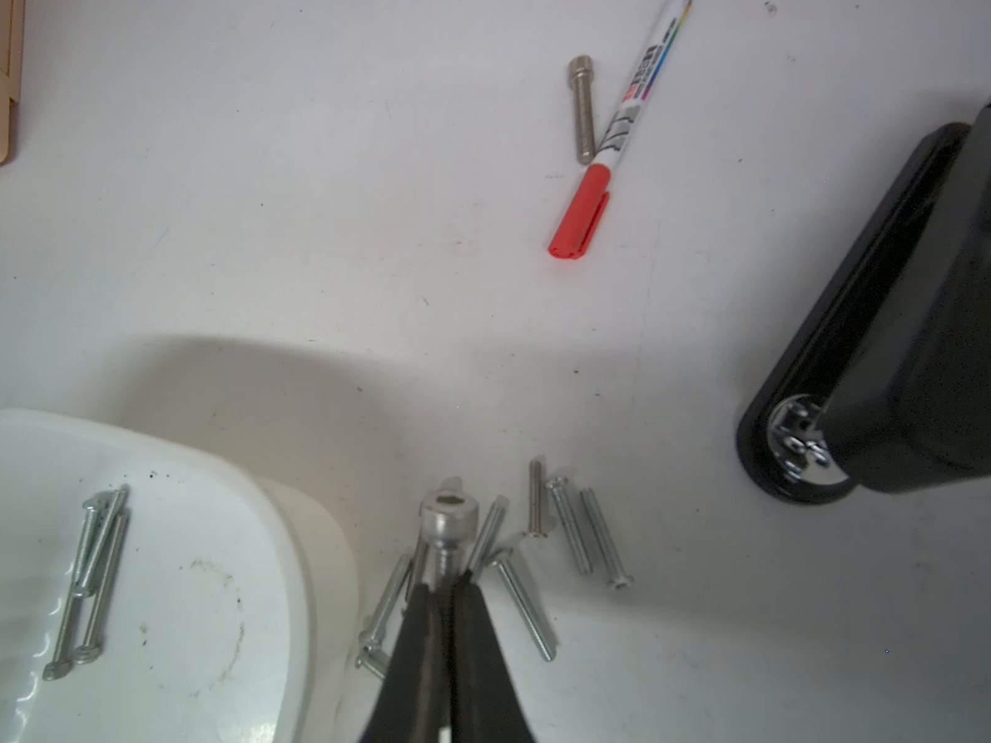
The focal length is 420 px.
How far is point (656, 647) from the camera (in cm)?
14.5
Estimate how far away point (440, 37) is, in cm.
23.0
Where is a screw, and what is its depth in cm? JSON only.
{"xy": [617, 579], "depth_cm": 14.8}
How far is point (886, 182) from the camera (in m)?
0.165
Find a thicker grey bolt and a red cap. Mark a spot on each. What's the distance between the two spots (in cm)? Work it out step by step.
Thicker grey bolt: at (502, 558), depth ~ 15.8 cm
Red cap: at (576, 230), depth ~ 17.7 cm
Offset across the image ~ 12.7 cm
Depth offset = 17.7 - 15.8 = 1.9 cm
Distance = sqrt(offset across the image**2 + depth offset**2) = sqrt(12.7**2 + 1.9**2) = 12.8 cm
